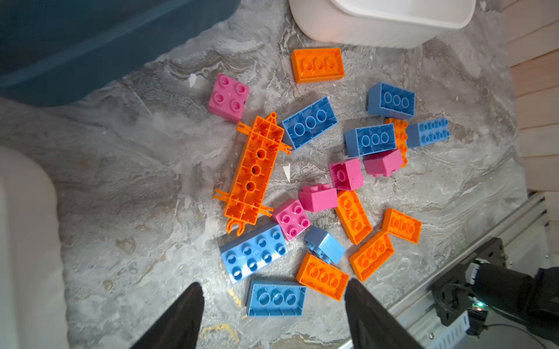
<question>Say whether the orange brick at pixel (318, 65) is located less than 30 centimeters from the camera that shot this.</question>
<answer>yes</answer>
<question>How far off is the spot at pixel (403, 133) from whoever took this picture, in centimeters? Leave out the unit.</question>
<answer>27.5</answer>
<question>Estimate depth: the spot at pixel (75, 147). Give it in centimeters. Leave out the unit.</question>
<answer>16.2</answer>
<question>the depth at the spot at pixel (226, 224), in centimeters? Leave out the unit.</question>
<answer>20.6</answer>
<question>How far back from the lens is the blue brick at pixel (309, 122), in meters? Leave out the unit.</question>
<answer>0.222</answer>
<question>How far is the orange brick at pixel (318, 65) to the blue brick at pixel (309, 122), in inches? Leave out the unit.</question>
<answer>2.7</answer>
